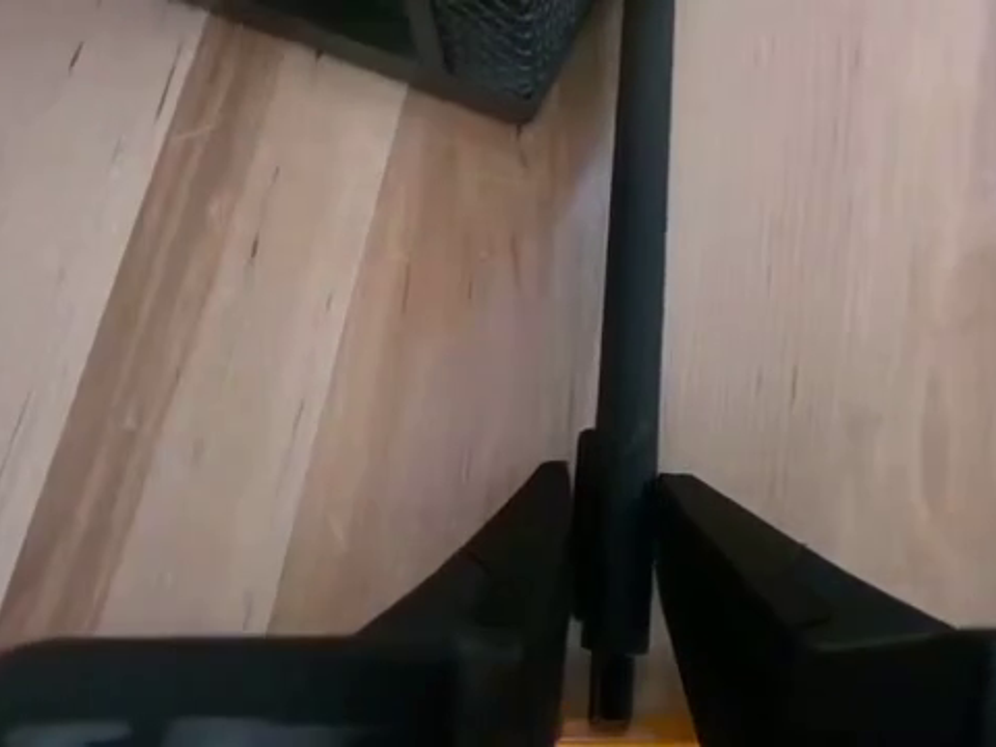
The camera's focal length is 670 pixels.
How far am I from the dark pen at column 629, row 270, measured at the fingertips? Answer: Roughly 3.9 centimeters
